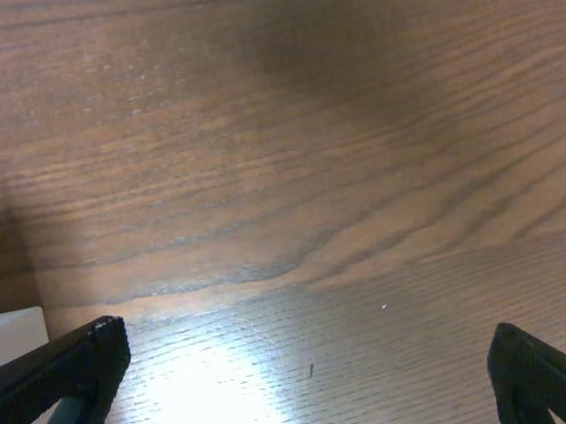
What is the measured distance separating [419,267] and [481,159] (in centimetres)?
8.3

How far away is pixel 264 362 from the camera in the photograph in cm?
24.7

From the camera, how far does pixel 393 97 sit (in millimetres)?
243

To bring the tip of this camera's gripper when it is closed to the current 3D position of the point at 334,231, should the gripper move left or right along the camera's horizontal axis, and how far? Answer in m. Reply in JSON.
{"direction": "right", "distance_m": 0.028}

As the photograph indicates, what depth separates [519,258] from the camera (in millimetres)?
250

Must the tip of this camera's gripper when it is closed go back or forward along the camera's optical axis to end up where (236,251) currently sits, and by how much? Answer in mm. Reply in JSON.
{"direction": "forward", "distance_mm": 149}

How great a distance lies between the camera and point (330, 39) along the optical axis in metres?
0.240

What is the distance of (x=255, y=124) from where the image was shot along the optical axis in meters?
0.241

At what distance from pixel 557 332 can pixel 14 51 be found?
0.393 m

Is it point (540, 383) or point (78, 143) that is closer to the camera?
point (540, 383)

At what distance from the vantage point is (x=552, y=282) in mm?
251

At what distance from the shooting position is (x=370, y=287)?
24.8cm

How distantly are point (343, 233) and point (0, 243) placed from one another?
0.210m

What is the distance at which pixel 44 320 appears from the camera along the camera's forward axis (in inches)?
9.54

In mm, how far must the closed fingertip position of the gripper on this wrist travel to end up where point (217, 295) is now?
158

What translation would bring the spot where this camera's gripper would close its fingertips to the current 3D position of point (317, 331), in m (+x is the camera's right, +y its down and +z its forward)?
(0.018, 0.043, 0.153)

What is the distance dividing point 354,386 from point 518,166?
184 millimetres

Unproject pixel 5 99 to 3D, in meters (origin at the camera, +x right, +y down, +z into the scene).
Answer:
(-0.165, -0.067, 0.235)

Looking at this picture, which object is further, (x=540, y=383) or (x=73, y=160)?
(x=73, y=160)

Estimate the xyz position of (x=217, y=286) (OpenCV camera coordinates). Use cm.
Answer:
(-4.1, 4.7, 24.4)

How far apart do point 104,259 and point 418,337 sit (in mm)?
207

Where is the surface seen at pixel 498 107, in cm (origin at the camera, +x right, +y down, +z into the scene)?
(14.3, -6.9, 24.5)

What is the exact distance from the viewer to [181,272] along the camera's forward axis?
243 millimetres

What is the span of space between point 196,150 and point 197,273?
3.04 inches

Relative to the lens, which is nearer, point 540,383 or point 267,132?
point 540,383
